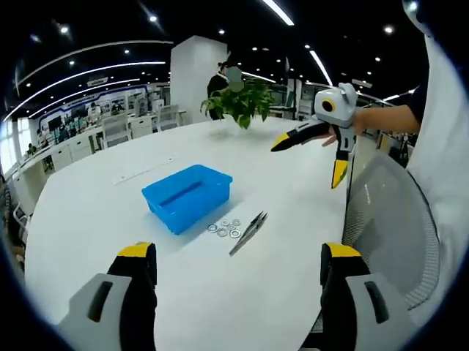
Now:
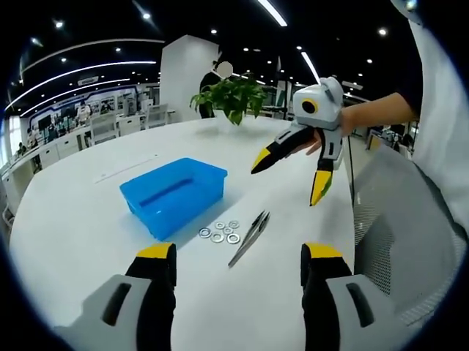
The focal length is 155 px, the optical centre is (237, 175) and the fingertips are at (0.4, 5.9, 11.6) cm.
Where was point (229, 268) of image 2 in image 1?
[230, 257]
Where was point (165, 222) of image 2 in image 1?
[182, 220]
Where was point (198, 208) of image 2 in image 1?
[207, 208]
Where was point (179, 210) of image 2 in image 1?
[192, 210]
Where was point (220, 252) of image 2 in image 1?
[224, 244]
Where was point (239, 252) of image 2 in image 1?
[239, 244]
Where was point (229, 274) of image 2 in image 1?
[229, 261]
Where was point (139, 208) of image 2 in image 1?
[159, 208]
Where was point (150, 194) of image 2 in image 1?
[169, 196]
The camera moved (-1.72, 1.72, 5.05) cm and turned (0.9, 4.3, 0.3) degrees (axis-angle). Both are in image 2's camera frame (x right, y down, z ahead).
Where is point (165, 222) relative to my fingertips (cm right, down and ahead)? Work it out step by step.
Same point in image 1: (182, 220)
Lens distortion: too large to triangulate
Estimated depth: about 18.5 cm
Right of the camera: about -9.6 cm
Down from the camera: about 6.3 cm
From the fingertips = (right, down, depth) - fingertips = (-9.6, 6.3, 18.5) - (0.4, 5.9, 11.6) = (-10.0, 0.4, 6.9) cm
Between the fingers? no
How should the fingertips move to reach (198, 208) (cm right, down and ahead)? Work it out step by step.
Same point in image 1: (207, 208)
Lens distortion: small
With the camera's turn undone = (207, 208) rotated by (-0.9, -4.3, -0.3) degrees = (195, 211)
Disparity in x = 195 - 198 = -3 px, too small to triangulate
Estimated depth: about 24.2 cm
Right of the camera: about -6.4 cm
Down from the camera: about 5.3 cm
From the fingertips = (right, down, depth) - fingertips = (-6.4, 5.3, 24.2) - (0.4, 5.9, 11.6) = (-6.8, -0.6, 12.6) cm
Between the fingers? no
